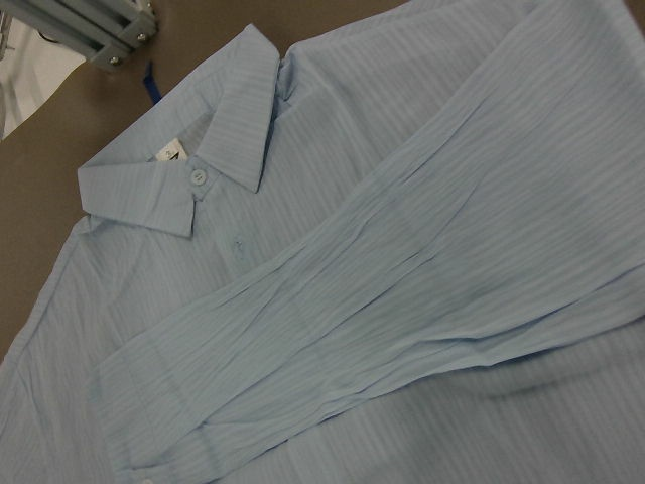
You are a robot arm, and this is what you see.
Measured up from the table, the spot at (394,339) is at 0.0 centimeters.
